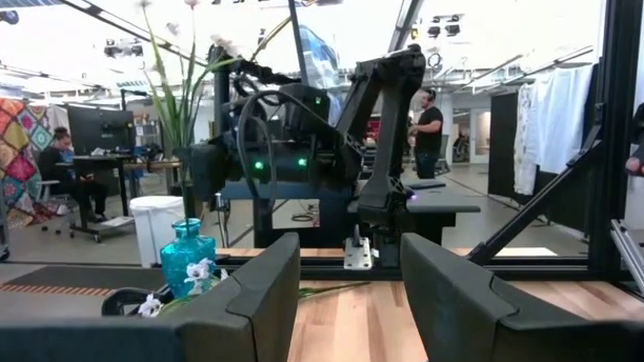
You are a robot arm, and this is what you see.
In the real scene, the spot at pixel (552, 164) and the spot at pixel (623, 268) are separated by 3.493 m, point to point.
The 3D distance between the spot at pixel (630, 12) and the spot at pixel (32, 226) comes to 5.885 m.
Comparing the spot at pixel (95, 178) and the spot at pixel (552, 164), the more distant object is the spot at pixel (95, 178).
The distance from the spot at pixel (95, 178) to the spot at pixel (245, 148) is 4.421 m.
The spot at pixel (623, 268) appears at a camera distance of 0.557 m.
Given the spot at pixel (32, 226) and the spot at pixel (245, 148), the farther one from the lens is the spot at pixel (32, 226).
Of the spot at pixel (630, 12) and the spot at pixel (245, 306), the one nearer the lens is the spot at pixel (245, 306).
